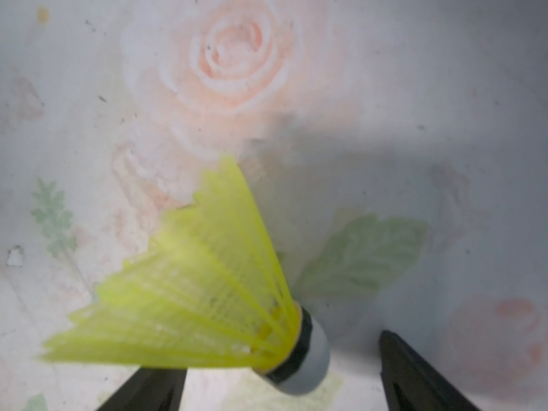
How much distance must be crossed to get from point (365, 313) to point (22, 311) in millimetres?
173

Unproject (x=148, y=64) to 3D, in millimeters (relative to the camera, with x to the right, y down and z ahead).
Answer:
(-53, -56, 100)

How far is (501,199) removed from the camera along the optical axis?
8.4 cm

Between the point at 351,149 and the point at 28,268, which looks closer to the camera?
the point at 351,149

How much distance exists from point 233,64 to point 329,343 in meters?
0.115

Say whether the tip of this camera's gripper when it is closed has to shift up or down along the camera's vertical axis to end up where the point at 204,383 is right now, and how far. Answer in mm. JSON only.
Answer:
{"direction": "down", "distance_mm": 26}

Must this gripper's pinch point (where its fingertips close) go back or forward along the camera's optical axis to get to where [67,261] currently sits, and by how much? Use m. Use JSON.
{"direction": "forward", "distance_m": 0.021}

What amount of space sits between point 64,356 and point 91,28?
5.85 inches

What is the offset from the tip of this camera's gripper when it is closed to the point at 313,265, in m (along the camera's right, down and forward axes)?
(0.015, -0.030, 0.003)

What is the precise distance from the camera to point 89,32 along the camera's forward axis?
0.337 ft

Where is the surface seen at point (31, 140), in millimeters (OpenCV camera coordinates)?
(-115, -29, 111)

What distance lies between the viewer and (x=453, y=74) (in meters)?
0.084

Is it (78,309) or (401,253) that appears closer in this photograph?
(401,253)

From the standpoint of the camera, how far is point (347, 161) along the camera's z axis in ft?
0.299

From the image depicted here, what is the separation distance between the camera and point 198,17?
9.5 centimetres

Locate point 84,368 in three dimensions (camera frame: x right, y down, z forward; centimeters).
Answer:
(-9.8, 7.9, 11.8)

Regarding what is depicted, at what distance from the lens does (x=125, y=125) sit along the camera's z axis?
104mm

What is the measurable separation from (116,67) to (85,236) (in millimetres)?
74

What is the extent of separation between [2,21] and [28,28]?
0.014m

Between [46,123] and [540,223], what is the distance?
0.209m

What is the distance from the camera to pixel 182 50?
9.8 cm

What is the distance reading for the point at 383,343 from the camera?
0.289 feet

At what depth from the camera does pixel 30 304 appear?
0.393ft

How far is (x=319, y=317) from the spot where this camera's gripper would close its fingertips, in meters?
0.021

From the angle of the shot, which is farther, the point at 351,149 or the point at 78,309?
the point at 78,309
